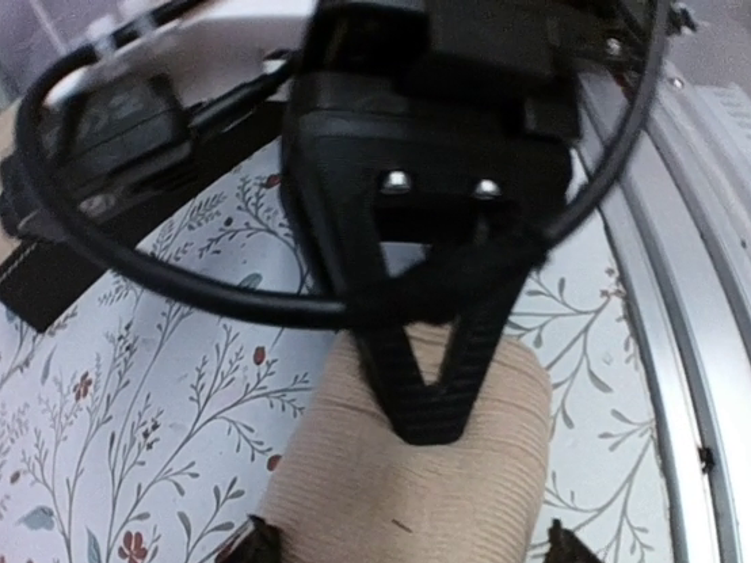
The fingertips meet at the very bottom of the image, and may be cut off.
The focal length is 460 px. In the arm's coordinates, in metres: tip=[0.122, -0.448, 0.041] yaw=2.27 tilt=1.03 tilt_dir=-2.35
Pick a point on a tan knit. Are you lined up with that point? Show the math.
Tan knit: pixel (407, 539)
Going straight down, the gripper lands at: (412, 553)
Offset right in the image ≈ 0.001 m
Offset up in the image ≈ 0.002 m
Image right, in the arm's axes = (cos(yaw), sin(yaw)) = (cos(2.27), sin(2.27)) = (-0.644, 0.765)
Image up, in the arm's axes = (-sin(yaw), cos(yaw)) = (-0.765, -0.644)
Move = offset right × image right + offset up × image up = 0.001 × (-0.644, 0.765) + 0.002 × (-0.765, -0.644) = (-0.002, -0.001) m
Goal = tip + move = (0.122, -0.448) + (-0.002, -0.001) = (0.120, -0.449) m
Distance to move = √((-0.002)² + (-0.001)²) = 0.002 m
Lined up (within 0.02 m)? 0.002 < 0.02, so yes
